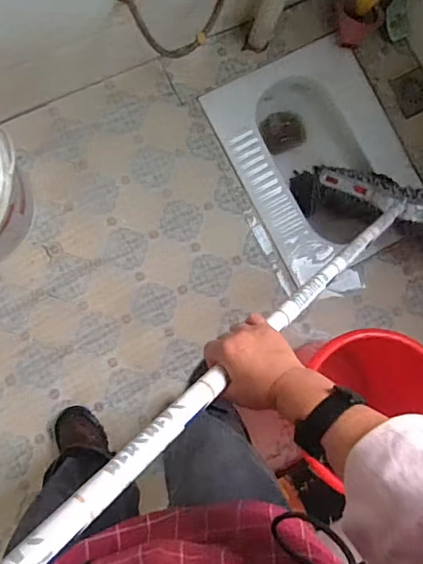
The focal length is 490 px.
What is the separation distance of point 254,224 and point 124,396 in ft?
1.68

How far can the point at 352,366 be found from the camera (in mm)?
1177

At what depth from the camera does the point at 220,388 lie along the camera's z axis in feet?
1.70

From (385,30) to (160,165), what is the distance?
0.63 metres

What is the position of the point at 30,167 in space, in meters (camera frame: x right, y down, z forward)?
(-0.429, -0.273, 1.127)

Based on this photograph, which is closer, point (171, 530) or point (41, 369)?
point (171, 530)

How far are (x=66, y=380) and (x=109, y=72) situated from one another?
704 millimetres

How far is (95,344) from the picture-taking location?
1137 millimetres

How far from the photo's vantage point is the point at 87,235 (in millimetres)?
1133

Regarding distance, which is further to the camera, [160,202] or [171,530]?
[160,202]

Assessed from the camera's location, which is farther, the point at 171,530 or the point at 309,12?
the point at 309,12

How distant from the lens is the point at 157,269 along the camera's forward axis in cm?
115.0

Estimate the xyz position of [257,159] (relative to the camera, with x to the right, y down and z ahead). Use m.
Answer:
(0.116, -0.313, 1.232)

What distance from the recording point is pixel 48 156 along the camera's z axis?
44.53 inches

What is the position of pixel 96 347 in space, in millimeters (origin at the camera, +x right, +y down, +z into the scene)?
(-271, 152, 1138)

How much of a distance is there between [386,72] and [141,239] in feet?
2.38

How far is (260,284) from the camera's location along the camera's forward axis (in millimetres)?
1172

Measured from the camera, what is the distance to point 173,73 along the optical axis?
113.5 centimetres

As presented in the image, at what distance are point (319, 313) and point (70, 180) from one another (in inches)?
26.46

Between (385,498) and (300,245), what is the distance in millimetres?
842

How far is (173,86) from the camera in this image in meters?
1.14
